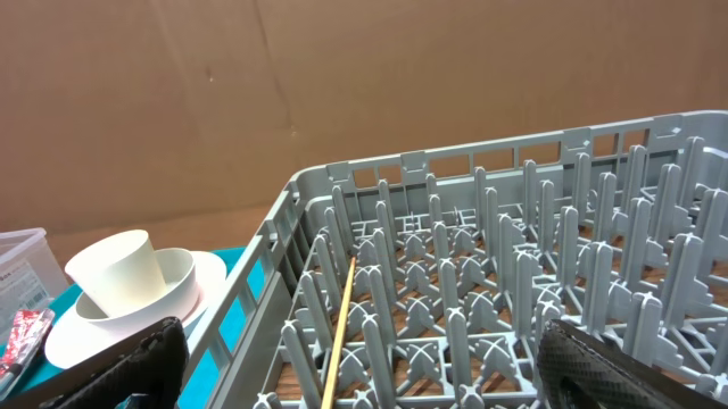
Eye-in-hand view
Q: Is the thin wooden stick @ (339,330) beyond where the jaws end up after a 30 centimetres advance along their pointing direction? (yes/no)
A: No
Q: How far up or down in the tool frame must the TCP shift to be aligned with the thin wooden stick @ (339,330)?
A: Down: 15.4 centimetres
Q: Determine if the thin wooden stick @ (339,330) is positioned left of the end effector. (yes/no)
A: Yes
